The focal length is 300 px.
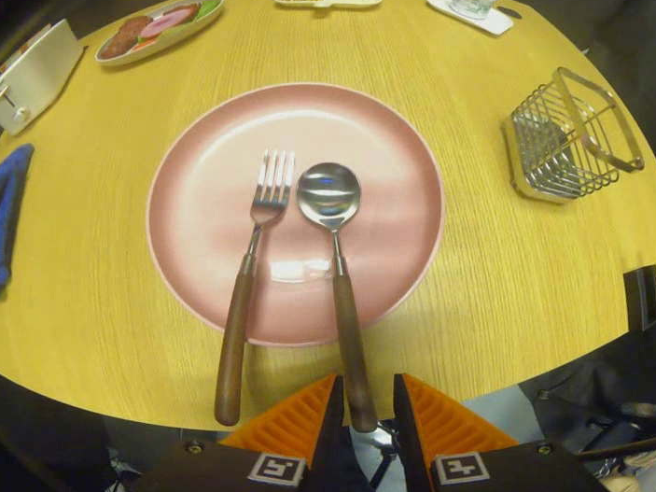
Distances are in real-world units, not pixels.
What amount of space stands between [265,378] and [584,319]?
0.918 ft

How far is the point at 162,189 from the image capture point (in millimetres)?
187

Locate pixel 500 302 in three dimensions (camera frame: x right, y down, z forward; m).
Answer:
(0.129, 0.050, 0.197)

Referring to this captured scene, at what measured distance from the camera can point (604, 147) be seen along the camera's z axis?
250 millimetres

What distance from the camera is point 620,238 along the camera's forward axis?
0.216m

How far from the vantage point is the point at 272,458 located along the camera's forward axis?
6.8 centimetres

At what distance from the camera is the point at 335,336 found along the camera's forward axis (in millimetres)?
167

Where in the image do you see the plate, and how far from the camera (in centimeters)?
(211, 192), 20.5 centimeters

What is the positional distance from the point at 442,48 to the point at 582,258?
326 mm

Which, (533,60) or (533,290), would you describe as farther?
(533,60)

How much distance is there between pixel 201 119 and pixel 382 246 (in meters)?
0.175

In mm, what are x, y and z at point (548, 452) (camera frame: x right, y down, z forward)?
(62, 72, 49)

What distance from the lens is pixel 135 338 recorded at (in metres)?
0.183

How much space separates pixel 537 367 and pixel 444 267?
13.0cm

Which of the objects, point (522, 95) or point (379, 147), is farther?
point (522, 95)

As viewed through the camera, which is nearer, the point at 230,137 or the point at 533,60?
the point at 230,137

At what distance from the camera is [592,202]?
22.6cm

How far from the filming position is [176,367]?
17.9 cm
